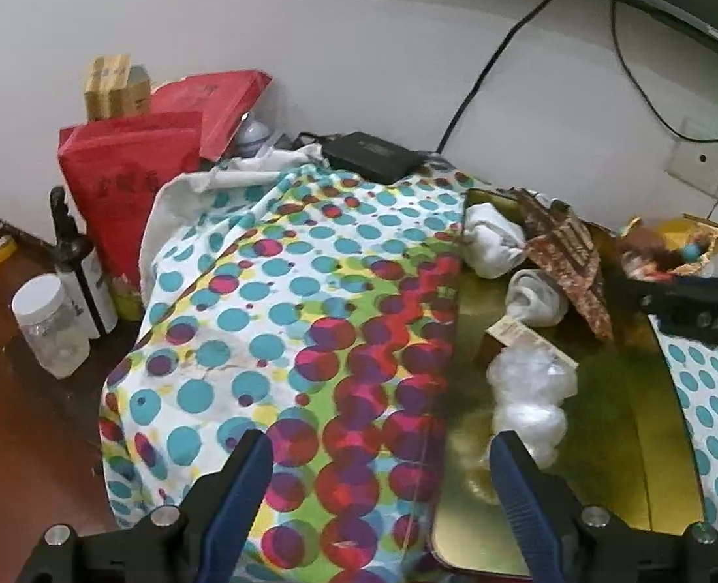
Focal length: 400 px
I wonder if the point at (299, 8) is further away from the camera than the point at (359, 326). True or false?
true
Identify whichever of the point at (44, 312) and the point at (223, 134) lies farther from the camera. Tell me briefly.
The more distant is the point at (223, 134).
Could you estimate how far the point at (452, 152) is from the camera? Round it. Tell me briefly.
53 centimeters, roughly.
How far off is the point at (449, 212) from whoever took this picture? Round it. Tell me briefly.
44 centimeters, roughly.
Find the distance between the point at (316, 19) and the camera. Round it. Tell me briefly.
The point at (316, 19) sits about 48 centimeters away.
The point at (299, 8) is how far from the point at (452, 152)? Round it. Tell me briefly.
The distance is about 32 centimeters.
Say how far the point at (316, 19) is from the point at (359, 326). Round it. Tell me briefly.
~47 centimeters
